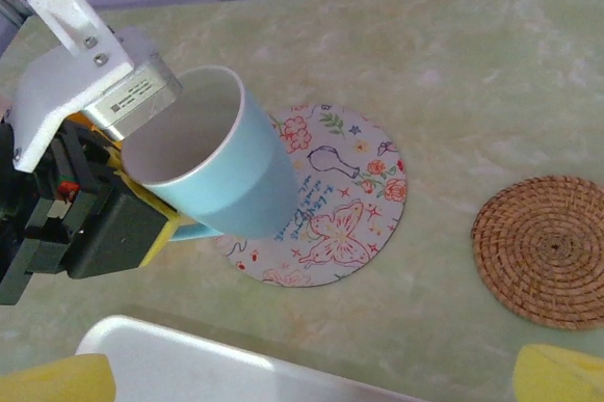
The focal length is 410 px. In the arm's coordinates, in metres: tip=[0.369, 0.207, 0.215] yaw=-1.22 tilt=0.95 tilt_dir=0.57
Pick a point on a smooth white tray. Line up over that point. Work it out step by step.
Smooth white tray: at (200, 386)
Spot straight below the gripper: (405, 401)
Error right in the picture ~ -0.151 m
Error up in the picture ~ 0.015 m
Picture right, in the arm's axes = (cos(yaw), sin(yaw)) = (cos(-1.22), sin(-1.22)) = (0.344, -0.939)
Picture up, in the arm's axes = (-sin(yaw), cos(yaw)) = (0.939, 0.344)
Move = error right * picture right + error up * picture up = -0.151 * (0.344, -0.939) + 0.015 * (0.939, 0.344) = (-0.038, 0.147) m
Target = tip + move = (0.369, 0.207) + (-0.038, 0.147) = (0.331, 0.354) m
Distance to move = sqrt((-0.038)**2 + 0.147**2) = 0.152 m
Lined up to begin with (within 0.02 m)? 0.152 >= 0.02, so no
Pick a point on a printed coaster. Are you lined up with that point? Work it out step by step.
Printed coaster: at (334, 211)
Spot straight below the gripper: (405, 401)
Error right in the picture ~ -0.040 m
Error up in the picture ~ 0.144 m
Picture right, in the arm's axes = (cos(yaw), sin(yaw)) = (cos(-1.22), sin(-1.22)) = (0.344, -0.939)
Picture up, in the arm's axes = (-sin(yaw), cos(yaw)) = (0.939, 0.344)
Move = error right * picture right + error up * picture up = -0.040 * (0.344, -0.939) + 0.144 * (0.939, 0.344) = (0.121, 0.087) m
Target = tip + move = (0.369, 0.207) + (0.121, 0.087) = (0.490, 0.294) m
Distance to move = sqrt(0.121**2 + 0.087**2) = 0.149 m
Lined up (within 0.02 m)? 0.149 >= 0.02, so no
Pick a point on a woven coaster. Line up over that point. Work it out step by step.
Woven coaster: at (557, 252)
Spot straight below the gripper: (405, 401)
Error right in the picture ~ 0.110 m
Error up in the picture ~ 0.085 m
Picture right, in the arm's axes = (cos(yaw), sin(yaw)) = (cos(-1.22), sin(-1.22)) = (0.344, -0.939)
Picture up, in the arm's axes = (-sin(yaw), cos(yaw)) = (0.939, 0.344)
Move = error right * picture right + error up * picture up = 0.110 * (0.344, -0.939) + 0.085 * (0.939, 0.344) = (0.118, -0.074) m
Target = tip + move = (0.369, 0.207) + (0.118, -0.074) = (0.487, 0.133) m
Distance to move = sqrt(0.118**2 + (-0.074)**2) = 0.139 m
Lined up to begin with (within 0.02 m)? 0.139 >= 0.02, so no
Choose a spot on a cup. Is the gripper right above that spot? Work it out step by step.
Cup: at (220, 159)
Spot straight below the gripper: (405, 401)
Error right in the picture ~ -0.064 m
Error up in the picture ~ 0.110 m
Picture right, in the arm's axes = (cos(yaw), sin(yaw)) = (cos(-1.22), sin(-1.22)) = (0.344, -0.939)
Picture up, in the arm's axes = (-sin(yaw), cos(yaw)) = (0.939, 0.344)
Move = error right * picture right + error up * picture up = -0.064 * (0.344, -0.939) + 0.110 * (0.939, 0.344) = (0.081, 0.098) m
Target = tip + move = (0.369, 0.207) + (0.081, 0.098) = (0.450, 0.305) m
Distance to move = sqrt(0.081**2 + 0.098**2) = 0.127 m
Lined up (within 0.02 m)? 0.127 >= 0.02, so no
